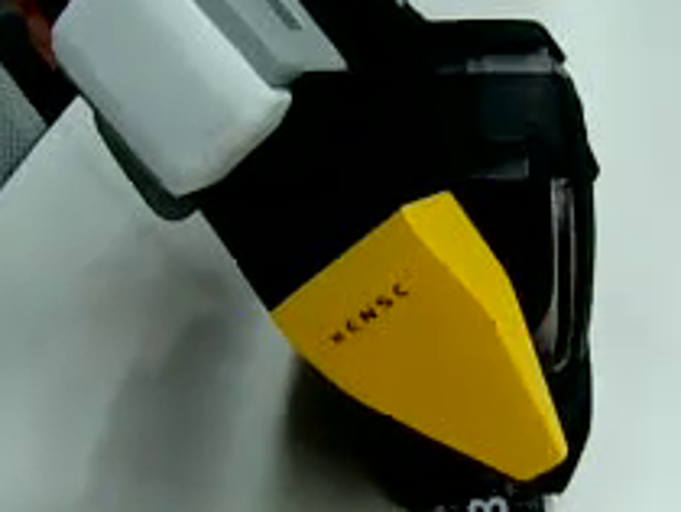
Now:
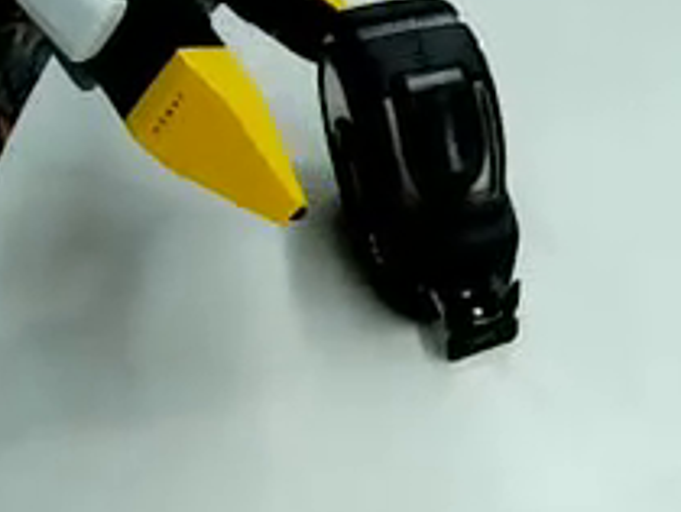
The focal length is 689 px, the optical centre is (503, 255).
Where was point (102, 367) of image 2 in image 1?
[53, 440]
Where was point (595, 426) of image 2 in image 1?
out of view
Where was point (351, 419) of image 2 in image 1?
out of view
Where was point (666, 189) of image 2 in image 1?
out of view
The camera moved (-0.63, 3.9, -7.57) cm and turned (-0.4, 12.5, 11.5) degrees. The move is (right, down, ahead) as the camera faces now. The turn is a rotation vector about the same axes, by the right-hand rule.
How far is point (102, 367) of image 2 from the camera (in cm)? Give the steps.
In image 1: (53, 440)
Lens distortion: too large to triangulate
Depth by eye ≈ 20.2 cm
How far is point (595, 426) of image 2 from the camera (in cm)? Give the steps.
In image 1: out of view, so can't triangulate
Depth by eye ≈ 19.5 cm
